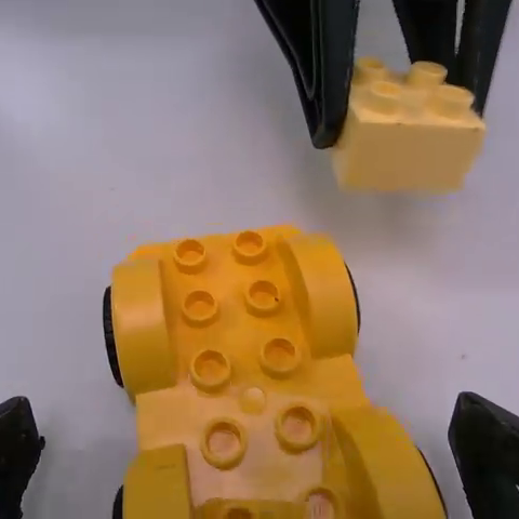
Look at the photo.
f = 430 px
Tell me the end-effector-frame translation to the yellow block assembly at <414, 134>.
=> Right: 0.040 m, up: 0.057 m and forward: 0.034 m.
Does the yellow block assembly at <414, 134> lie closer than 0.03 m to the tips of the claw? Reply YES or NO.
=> NO.
